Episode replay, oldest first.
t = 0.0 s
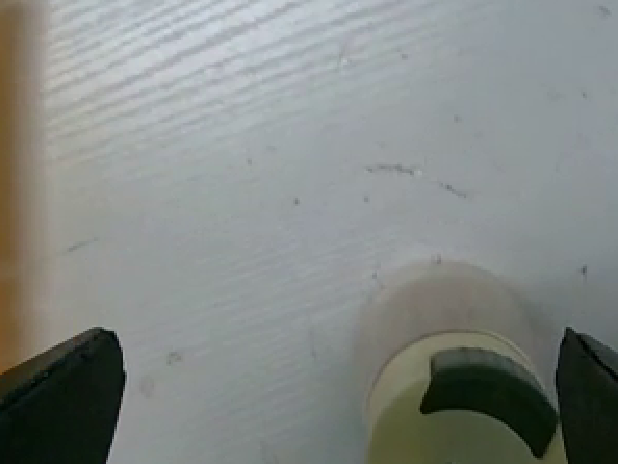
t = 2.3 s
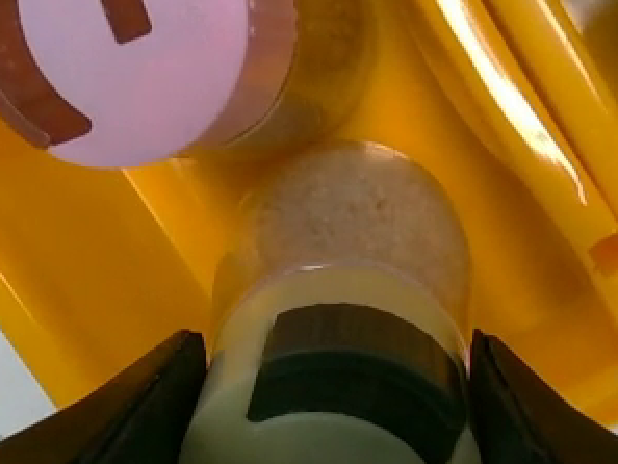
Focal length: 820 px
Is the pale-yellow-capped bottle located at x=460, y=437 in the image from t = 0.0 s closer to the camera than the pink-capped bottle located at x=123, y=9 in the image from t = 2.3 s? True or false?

false

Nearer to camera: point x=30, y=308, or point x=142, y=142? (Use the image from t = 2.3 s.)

point x=142, y=142

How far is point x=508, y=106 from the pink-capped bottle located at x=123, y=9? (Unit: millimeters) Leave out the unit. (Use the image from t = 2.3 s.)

70

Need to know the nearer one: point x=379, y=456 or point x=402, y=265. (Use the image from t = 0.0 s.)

point x=379, y=456

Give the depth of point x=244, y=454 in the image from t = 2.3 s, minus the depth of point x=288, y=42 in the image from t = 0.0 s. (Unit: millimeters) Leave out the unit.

-168

